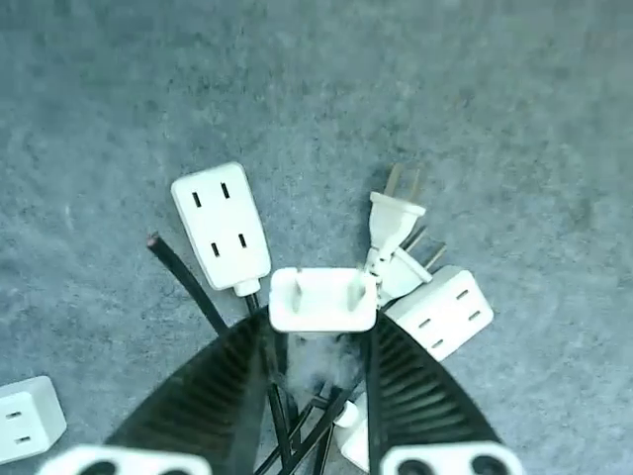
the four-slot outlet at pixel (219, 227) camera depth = 18.1 cm
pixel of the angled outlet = (439, 312)
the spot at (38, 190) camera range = 19.1 cm
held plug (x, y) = (322, 298)
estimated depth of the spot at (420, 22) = 19.1 cm
